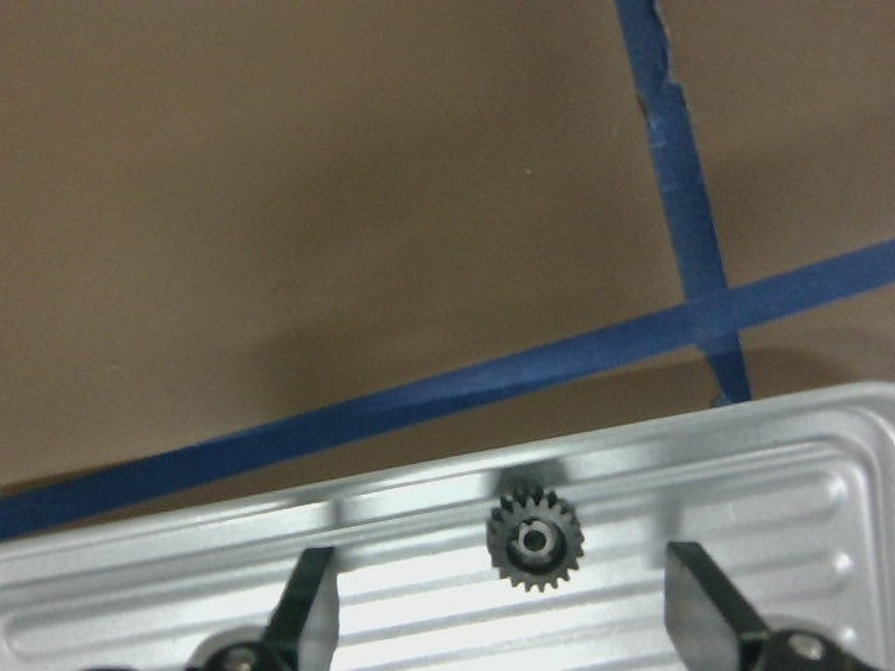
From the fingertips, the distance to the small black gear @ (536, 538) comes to 2.0 cm.
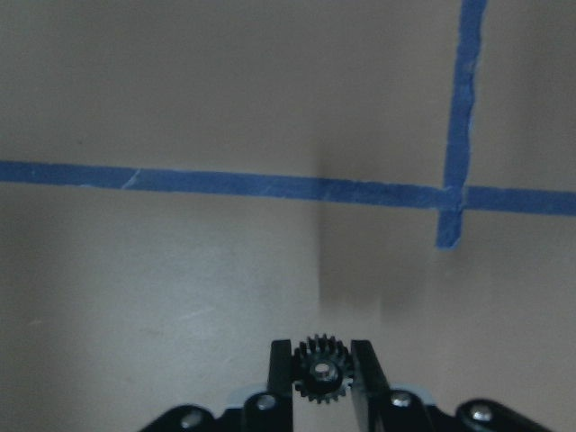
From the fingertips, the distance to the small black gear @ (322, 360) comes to 1.4 cm.
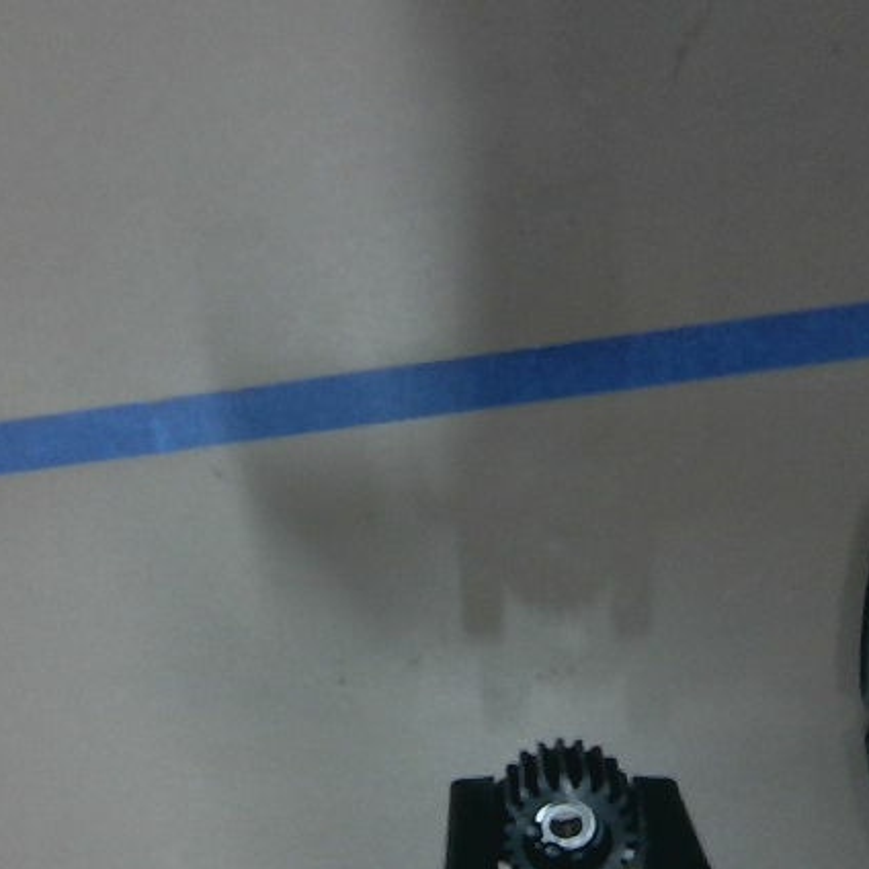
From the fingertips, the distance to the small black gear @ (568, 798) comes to 1.6 cm.
